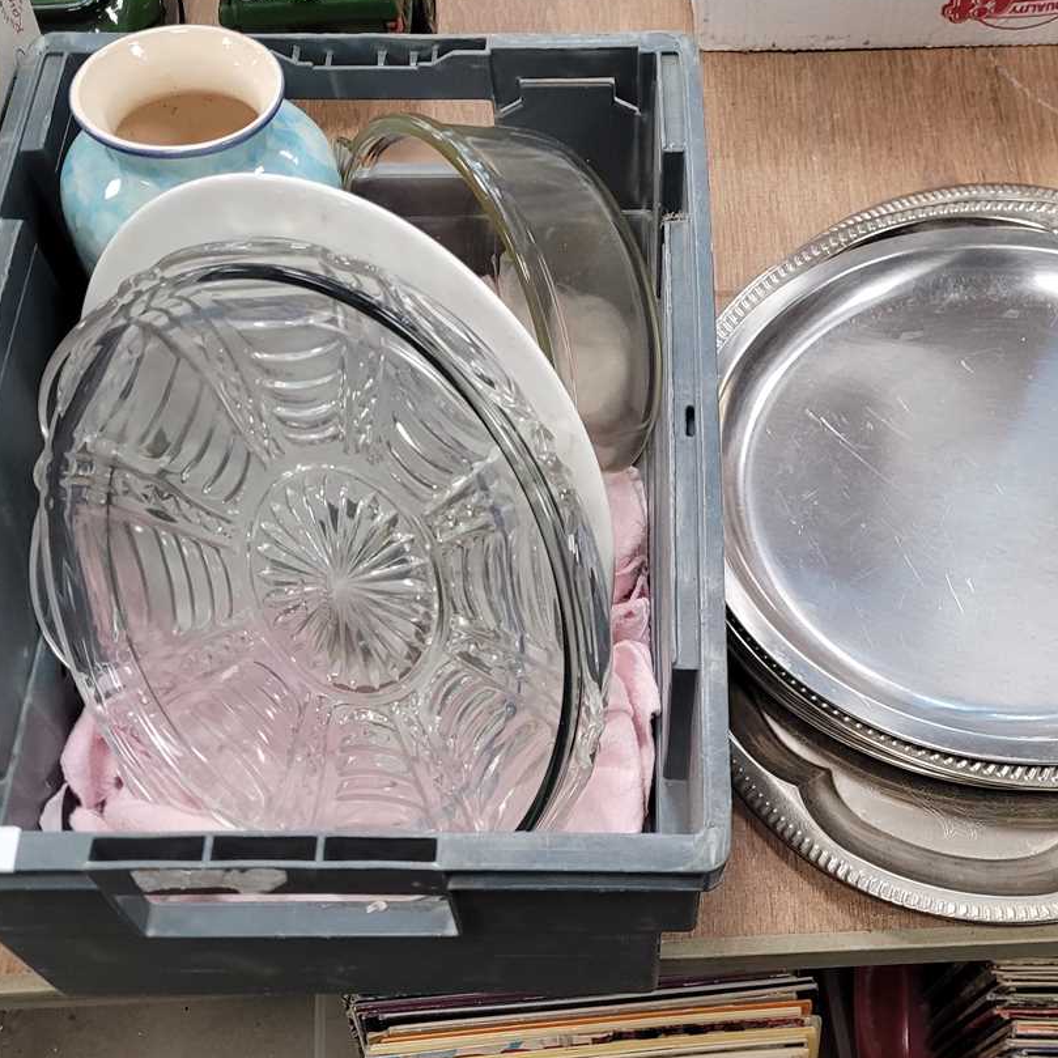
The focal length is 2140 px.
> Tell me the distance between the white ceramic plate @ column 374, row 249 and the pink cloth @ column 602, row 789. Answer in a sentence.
Going straight from the white ceramic plate @ column 374, row 249 to the pink cloth @ column 602, row 789 covers 27.5 cm.
